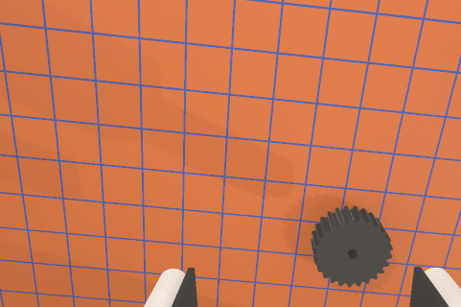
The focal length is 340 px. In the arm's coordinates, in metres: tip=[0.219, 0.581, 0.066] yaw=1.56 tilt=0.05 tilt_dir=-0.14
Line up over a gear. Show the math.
Gear: pixel (346, 237)
Going straight down, the gripper lands at: (297, 224)
Gap right in the picture: about 0.022 m
Gap up in the picture: about 0.001 m
Picture right, in the arm's axes = (cos(yaw), sin(yaw)) = (cos(1.56), sin(1.56)) = (0.011, 1.000)
Picture up, in the arm's axes = (-sin(yaw), cos(yaw)) = (-1.000, 0.011)
Move = gap right * picture right + gap up * picture up = 0.022 * (0.011, 1.000) + 0.001 * (-1.000, 0.011) = (-0.001, 0.022) m
Target = tip + move = (0.219, 0.581) + (-0.001, 0.022) = (0.218, 0.603) m
Length of the move = sqrt((-0.001)^2 + 0.022^2) = 0.022 m
Already lined up (within 0.02 m)? 0.022 >= 0.02, so no
